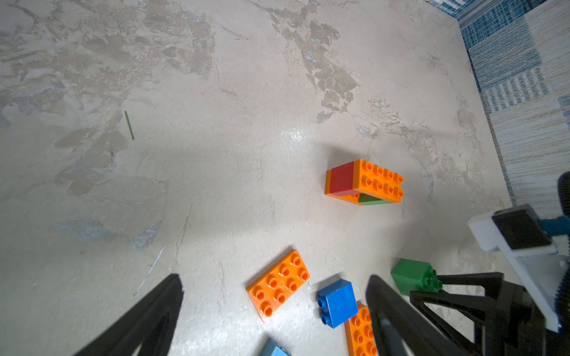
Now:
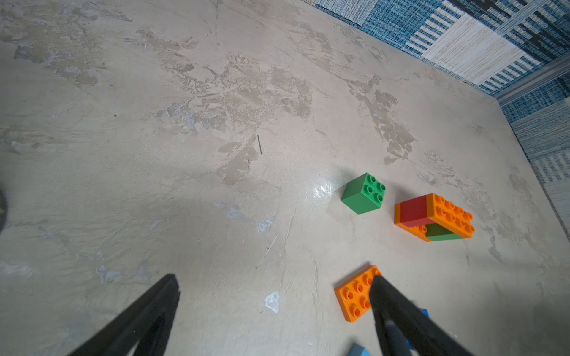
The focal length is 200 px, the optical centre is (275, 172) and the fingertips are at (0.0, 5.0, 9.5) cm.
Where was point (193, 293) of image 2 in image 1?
[34, 354]
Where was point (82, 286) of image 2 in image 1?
out of view
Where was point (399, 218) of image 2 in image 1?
[329, 188]
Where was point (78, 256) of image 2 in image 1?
out of view
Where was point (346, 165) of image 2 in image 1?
[265, 133]
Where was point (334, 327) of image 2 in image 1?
[245, 330]
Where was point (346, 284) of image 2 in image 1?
[259, 281]
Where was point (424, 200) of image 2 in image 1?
[352, 169]
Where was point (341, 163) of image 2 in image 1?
[259, 131]
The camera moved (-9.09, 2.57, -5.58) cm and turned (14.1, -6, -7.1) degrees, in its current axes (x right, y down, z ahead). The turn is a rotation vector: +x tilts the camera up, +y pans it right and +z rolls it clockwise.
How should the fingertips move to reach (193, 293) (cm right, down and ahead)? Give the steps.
In image 1: (34, 354)
Lens distortion: small
Corrected for the turn = (34, 354) rotated by (-14.1, 6, 7.1) degrees = (1, 395)
Disparity in x = 1 - 193 = -192 px
Pixels from centre = 1 - 275 = -274 px
Depth = (focal length * move right - pixels from centre * move ahead) / disparity = (200 * (-9.09) - (-274) * (-5.58)) / (-192) = (-1818 - 1528.92) / (-192) = -3346.92 / (-192) = 17.4 cm
Right of the camera ~ -7.2 cm
Down from the camera ~ 9.8 cm
Offset = (right, down, depth) - fingertips = (-7.2, 9.8, 17.4) - (0.0, 5.0, 9.5) = (-7.2, 4.8, 7.9) cm
Would the fingertips close on that exact spot? no
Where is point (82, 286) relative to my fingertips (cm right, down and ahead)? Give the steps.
In image 1: out of view, so can't triangulate
Depth by eye ~ 15.4 cm
Right of the camera ~ -15.0 cm
Down from the camera ~ 8.2 cm
Offset = (right, down, depth) - fingertips = (-15.0, 8.2, 15.4) - (0.0, 5.0, 9.5) = (-15.0, 3.2, 5.9) cm
Would the fingertips close on that exact spot? no
